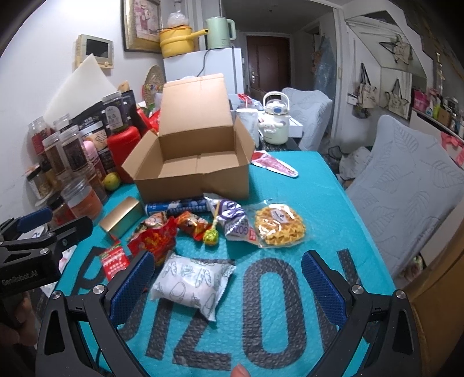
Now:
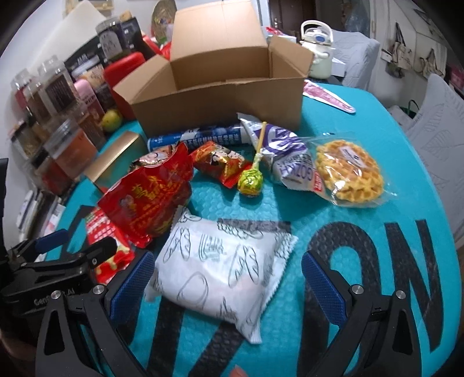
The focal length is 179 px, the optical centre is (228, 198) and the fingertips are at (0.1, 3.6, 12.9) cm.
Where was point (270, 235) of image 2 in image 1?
[218, 264]
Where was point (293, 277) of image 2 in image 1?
[235, 289]
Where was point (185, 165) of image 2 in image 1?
[172, 227]
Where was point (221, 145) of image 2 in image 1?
[194, 213]
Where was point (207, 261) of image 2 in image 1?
[185, 276]
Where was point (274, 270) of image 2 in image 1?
[221, 283]
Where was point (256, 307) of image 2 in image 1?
[210, 299]
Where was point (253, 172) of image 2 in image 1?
[211, 231]
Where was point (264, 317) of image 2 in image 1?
[218, 311]
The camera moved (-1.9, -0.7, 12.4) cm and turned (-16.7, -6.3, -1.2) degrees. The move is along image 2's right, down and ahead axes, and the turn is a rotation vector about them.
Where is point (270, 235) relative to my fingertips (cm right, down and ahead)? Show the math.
Match in image 1: (218, 264)
Lens distortion: small
With the camera's turn undone = (218, 264) rotated by (16.7, 6.3, 1.2) degrees = (237, 209)
Parallax in x = 237 - 270 = -33 px
Pixels from centre = 237 - 228 = 9 px
Depth = (focal length * move right - pixels from centre * move ahead) / parallax = (179 * (-1.9) - 9 * 12.4) / (-33) = (-340.1 - 111.6) / (-33) = -451.7 / (-33) = 13.7 cm
Right of the camera ~ 3.3 cm
Down from the camera ~ 3.0 cm
Offset = (right, down, depth) - fingertips = (3.3, 3.0, 13.7) - (0.1, 3.6, 12.9) = (3.2, -0.6, 0.8) cm
Would closing now pinch that exact spot? maybe
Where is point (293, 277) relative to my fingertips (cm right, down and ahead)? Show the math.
Match in image 1: (235, 289)
Lens distortion: too large to triangulate
Depth ~ 13.1 cm
Right of the camera ~ 5.4 cm
Down from the camera ~ 6.6 cm
Offset = (right, down, depth) - fingertips = (5.4, 6.6, 13.1) - (0.1, 3.6, 12.9) = (5.3, 3.0, 0.2) cm
Would closing now pinch that exact spot? no
